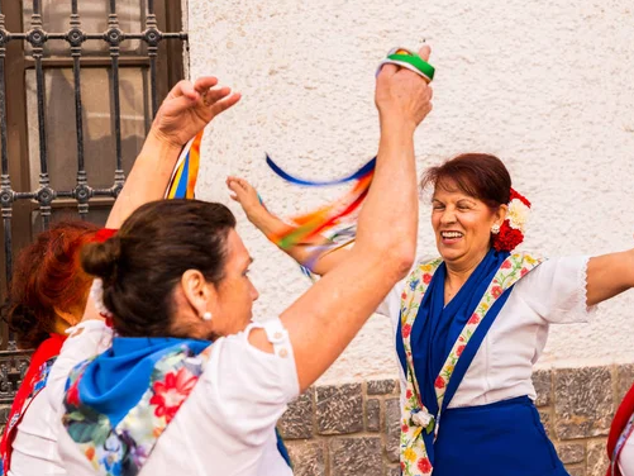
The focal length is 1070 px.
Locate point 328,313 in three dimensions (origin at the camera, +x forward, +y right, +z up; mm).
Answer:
(1749, 19, -123)

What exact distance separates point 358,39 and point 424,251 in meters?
1.00

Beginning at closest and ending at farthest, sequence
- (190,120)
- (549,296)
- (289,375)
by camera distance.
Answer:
(289,375), (190,120), (549,296)

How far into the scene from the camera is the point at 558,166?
16.5 ft

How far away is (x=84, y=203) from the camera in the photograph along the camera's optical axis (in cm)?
470

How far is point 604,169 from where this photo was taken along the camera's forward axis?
5.07 metres

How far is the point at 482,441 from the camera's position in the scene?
135 inches

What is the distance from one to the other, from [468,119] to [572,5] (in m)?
0.75

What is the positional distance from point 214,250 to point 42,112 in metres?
3.01

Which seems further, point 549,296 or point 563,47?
point 563,47

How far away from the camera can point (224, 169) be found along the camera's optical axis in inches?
187

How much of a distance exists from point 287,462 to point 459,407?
144 centimetres

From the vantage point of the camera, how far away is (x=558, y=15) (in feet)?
16.4

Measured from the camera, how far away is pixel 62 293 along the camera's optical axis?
275 cm

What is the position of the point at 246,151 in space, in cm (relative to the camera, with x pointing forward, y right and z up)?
(475, -31, 38)

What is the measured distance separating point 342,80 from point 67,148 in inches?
50.8

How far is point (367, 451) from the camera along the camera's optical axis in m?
4.85

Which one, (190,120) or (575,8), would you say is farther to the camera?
(575,8)

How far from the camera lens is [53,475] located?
8.00 ft

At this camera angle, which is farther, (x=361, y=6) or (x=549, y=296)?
(x=361, y=6)

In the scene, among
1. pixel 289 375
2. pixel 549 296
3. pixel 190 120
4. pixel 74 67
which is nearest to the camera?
pixel 289 375

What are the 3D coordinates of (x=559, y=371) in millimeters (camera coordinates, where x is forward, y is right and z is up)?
(5007, 1140, -626)

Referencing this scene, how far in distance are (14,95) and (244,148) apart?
1066mm
